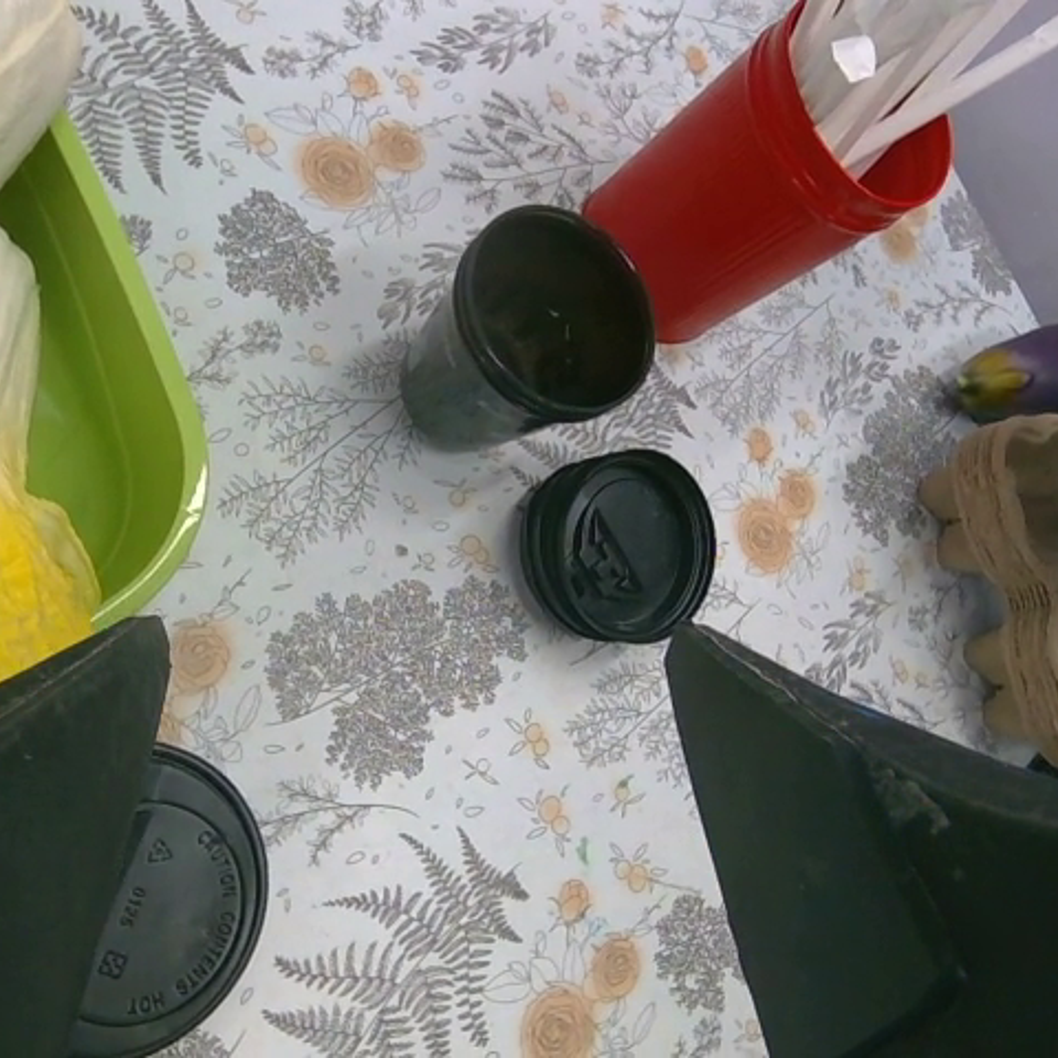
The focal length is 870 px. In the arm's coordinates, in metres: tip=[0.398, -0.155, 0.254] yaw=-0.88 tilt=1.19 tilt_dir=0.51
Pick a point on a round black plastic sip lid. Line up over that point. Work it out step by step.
Round black plastic sip lid: pixel (181, 935)
Going straight down, the gripper lands at: (183, 717)
Gap right in the picture ≈ -0.011 m
Gap up in the picture ≈ -0.068 m
Picture right, in the arm's axes = (cos(yaw), sin(yaw)) = (cos(-0.88), sin(-0.88)) = (0.637, -0.771)
Picture up, in the arm's axes = (-sin(yaw), cos(yaw)) = (0.771, 0.637)
Move = gap right × picture right + gap up × picture up = -0.011 × (0.637, -0.771) + (-0.068) × (0.771, 0.637) = (-0.059, -0.035) m
Target = tip + move = (0.398, -0.155) + (-0.059, -0.035) = (0.339, -0.190) m
Length of the move = √((-0.059)² + (-0.035)²) = 0.069 m
Lined up already (within 0.02 m)? 0.069 ≥ 0.02, so no
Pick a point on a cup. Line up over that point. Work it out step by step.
Cup: pixel (538, 340)
Going straight down, the gripper lands at: (183, 717)
Gap right in the picture ≈ 0.142 m
Gap up in the picture ≈ 0.178 m
Picture right, in the arm's axes = (cos(yaw), sin(yaw)) = (cos(-0.88), sin(-0.88)) = (0.637, -0.771)
Picture up, in the arm's axes = (-sin(yaw), cos(yaw)) = (0.771, 0.637)
Move = gap right × picture right + gap up × picture up = 0.142 × (0.637, -0.771) + 0.178 × (0.771, 0.637) = (0.228, 0.004) m
Target = tip + move = (0.398, -0.155) + (0.228, 0.004) = (0.626, -0.151) m
Length of the move = √(0.228² + 0.004²) = 0.228 m
Lined up already (within 0.02 m)? 0.228 ≥ 0.02, so no
